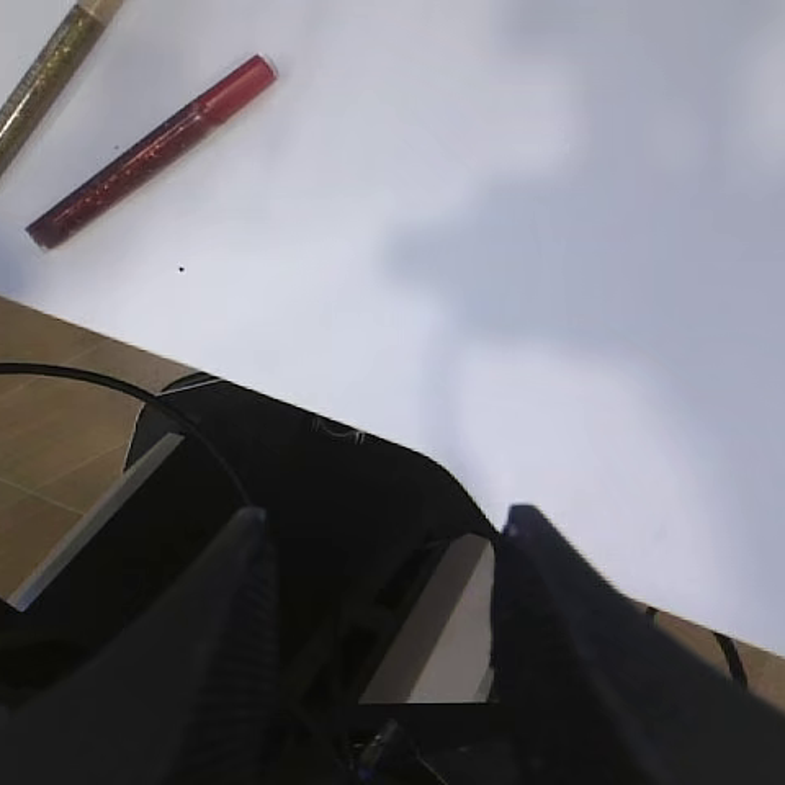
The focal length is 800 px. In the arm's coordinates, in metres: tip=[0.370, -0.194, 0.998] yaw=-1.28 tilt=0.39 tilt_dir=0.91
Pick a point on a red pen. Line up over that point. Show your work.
Red pen: at (211, 110)
Going straight down, the gripper lands at: (490, 370)
Gap right in the picture ≈ -0.117 m
Gap up in the picture ≈ 0.107 m
Picture right, in the arm's axes = (cos(yaw), sin(yaw)) = (cos(-1.28), sin(-1.28)) = (0.287, -0.958)
Picture up, in the arm's axes = (-sin(yaw), cos(yaw)) = (0.958, 0.287)
Move = gap right * picture right + gap up * picture up = -0.117 * (0.287, -0.958) + 0.107 * (0.958, 0.287) = (0.069, 0.143) m
Goal = tip + move = (0.370, -0.194) + (0.069, 0.143) = (0.439, -0.051) m
Length of the move = sqrt(0.069^2 + 0.143^2) = 0.159 m
Lined up to begin with (within 0.02 m)? 0.159 >= 0.02, so no
